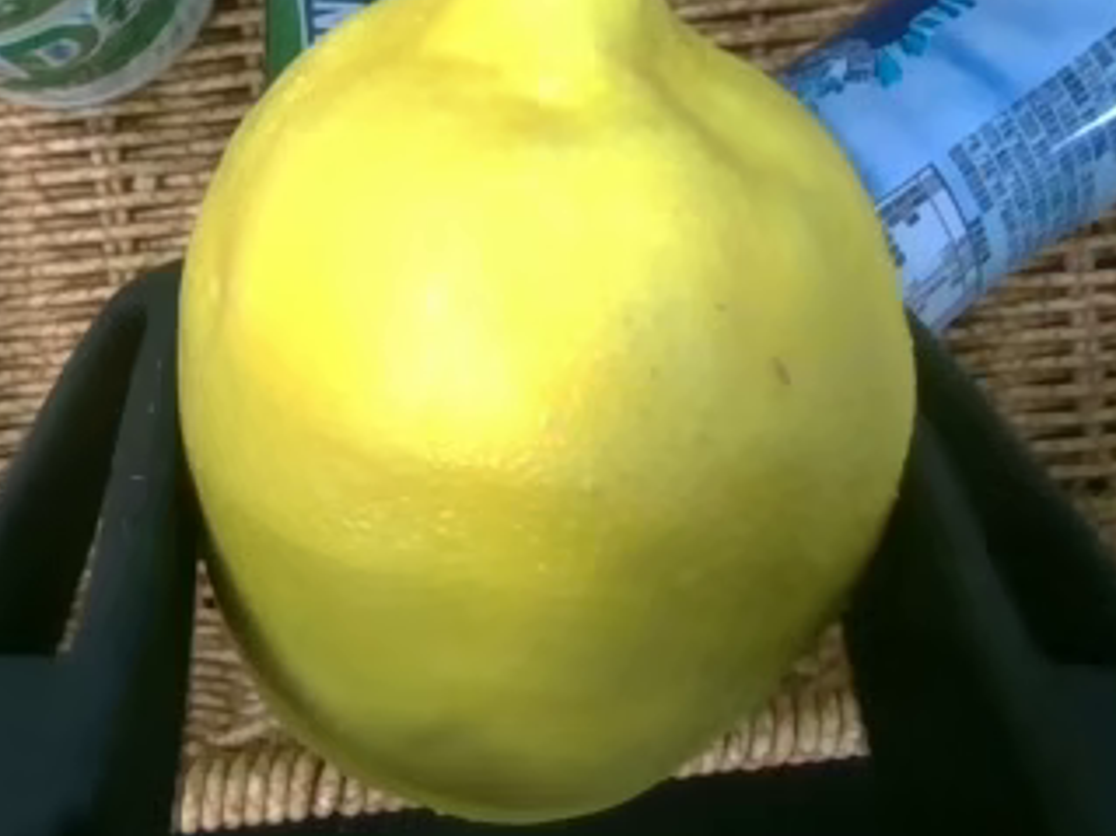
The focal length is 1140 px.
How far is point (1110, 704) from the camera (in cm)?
8.0
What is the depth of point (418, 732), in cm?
9.5
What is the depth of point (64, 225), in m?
0.198
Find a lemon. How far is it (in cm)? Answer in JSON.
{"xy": [547, 383], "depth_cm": 8.0}
